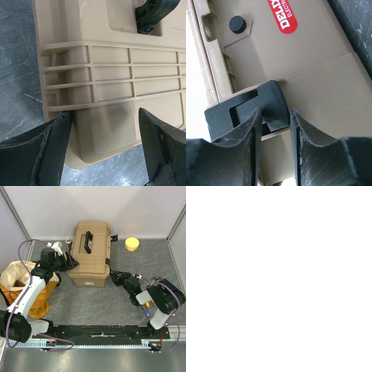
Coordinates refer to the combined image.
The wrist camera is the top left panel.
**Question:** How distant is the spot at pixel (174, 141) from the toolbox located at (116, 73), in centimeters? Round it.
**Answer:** Measured point to point, the toolbox located at (116, 73) and the spot at pixel (174, 141) are 9 centimeters apart.

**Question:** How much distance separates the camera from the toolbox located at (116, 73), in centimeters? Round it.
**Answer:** The z-distance from the camera to the toolbox located at (116, 73) is 15 centimeters.

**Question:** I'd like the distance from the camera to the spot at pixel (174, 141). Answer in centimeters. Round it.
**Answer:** The z-distance from the camera to the spot at pixel (174, 141) is 7 centimeters.

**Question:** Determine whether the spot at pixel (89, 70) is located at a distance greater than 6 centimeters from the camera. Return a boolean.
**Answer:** True

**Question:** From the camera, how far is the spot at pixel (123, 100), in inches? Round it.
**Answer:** The z-distance from the camera to the spot at pixel (123, 100) is 6 inches.

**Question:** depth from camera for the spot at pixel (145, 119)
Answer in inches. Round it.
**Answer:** Relative to the camera, the spot at pixel (145, 119) sits at a depth of 5 inches.

